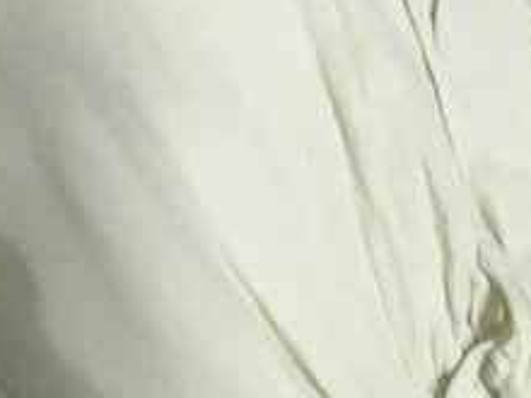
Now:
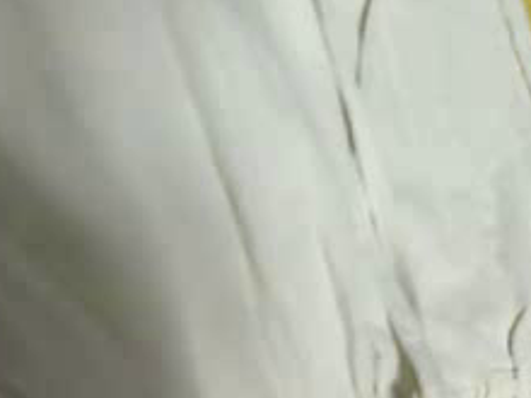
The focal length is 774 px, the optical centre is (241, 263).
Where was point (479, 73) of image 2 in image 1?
[523, 70]
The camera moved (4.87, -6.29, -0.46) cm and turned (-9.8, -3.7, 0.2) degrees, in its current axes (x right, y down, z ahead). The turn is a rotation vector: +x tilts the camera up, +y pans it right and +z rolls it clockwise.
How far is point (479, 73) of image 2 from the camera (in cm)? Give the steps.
Same point in image 1: (523, 70)
Lens distortion: too large to triangulate
Estimated depth ≈ 29.3 cm
